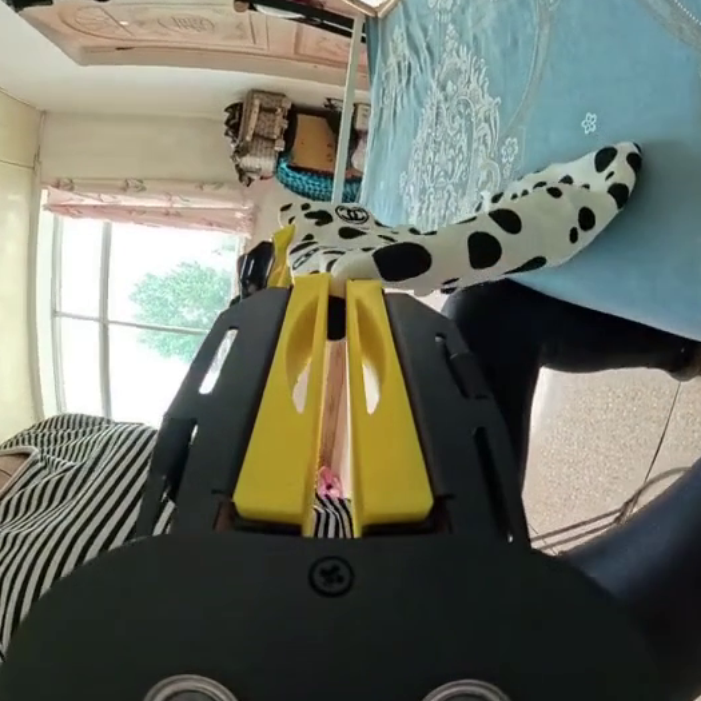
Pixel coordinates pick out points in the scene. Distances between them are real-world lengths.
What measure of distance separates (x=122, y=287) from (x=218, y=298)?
945 mm

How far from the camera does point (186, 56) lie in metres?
1.514

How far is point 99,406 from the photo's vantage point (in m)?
3.386

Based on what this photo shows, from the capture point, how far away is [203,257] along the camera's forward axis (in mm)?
3020

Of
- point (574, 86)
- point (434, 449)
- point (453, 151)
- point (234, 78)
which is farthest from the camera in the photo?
point (234, 78)

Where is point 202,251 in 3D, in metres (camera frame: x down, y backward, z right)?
(-0.830, -2.999, -1.286)

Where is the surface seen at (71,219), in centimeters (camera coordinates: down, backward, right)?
(-112.3, -273.1, -260.5)

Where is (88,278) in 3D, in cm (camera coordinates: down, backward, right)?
(-59.7, -295.1, -246.5)

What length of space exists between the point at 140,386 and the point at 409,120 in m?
3.579

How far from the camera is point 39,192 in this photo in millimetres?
2409

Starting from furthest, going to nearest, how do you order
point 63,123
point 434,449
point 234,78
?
point 63,123
point 234,78
point 434,449

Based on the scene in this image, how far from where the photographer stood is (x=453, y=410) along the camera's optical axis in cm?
8.0

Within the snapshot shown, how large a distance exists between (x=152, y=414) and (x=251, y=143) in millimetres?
2837

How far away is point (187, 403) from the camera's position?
0.077 m

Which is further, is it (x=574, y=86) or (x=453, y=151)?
(x=453, y=151)

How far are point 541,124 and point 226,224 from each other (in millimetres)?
2834

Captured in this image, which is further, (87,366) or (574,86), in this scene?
(87,366)

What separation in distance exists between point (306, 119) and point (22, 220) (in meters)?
2.679

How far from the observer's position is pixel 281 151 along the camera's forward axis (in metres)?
2.116

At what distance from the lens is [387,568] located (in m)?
0.052

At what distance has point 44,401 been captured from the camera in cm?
301.8

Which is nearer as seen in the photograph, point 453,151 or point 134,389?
point 453,151

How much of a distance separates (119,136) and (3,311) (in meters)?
1.844
